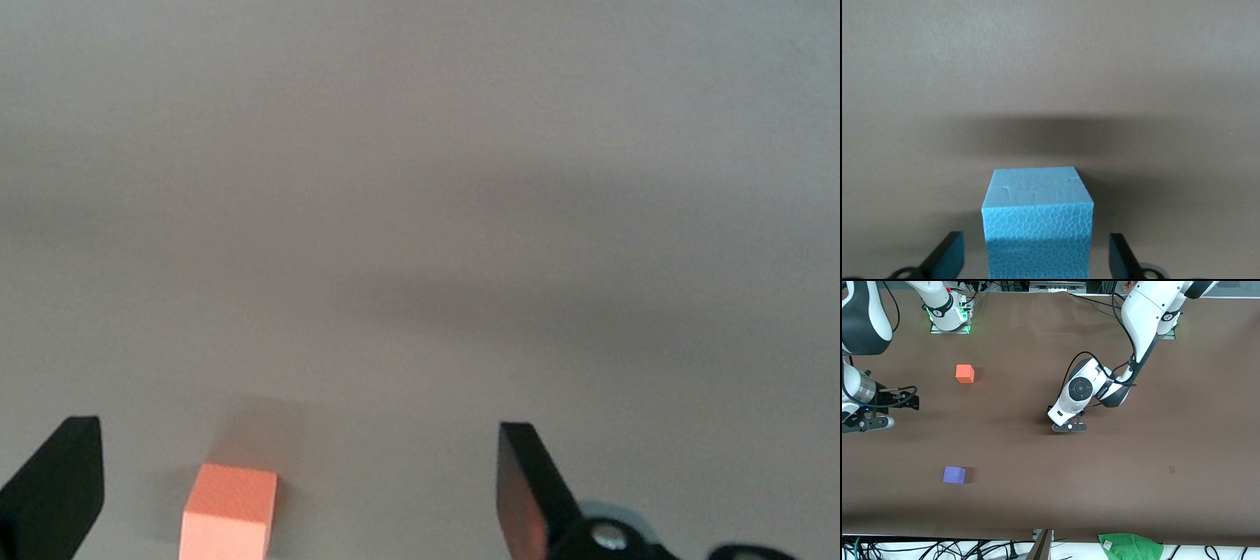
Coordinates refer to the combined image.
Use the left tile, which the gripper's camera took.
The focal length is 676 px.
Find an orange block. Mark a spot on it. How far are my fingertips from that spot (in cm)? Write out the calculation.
Where the fingertips would meet: pixel (306, 434), depth ≈ 16.4 cm
Orange block: pixel (227, 525), depth ≈ 47.9 cm
Forward = object depth − fingertip depth = 47.9 − 16.4 = 31.5 cm
Right of the fingertips ≈ -7.8 cm
Down from the fingertips ≈ 18.2 cm
Distance = √(forward² + right² + down²) = √(31.5² + (-7.8)² + 18.2²) = 37.2 cm
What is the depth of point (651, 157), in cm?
46.3
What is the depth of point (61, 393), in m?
0.518
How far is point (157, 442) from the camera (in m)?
0.527
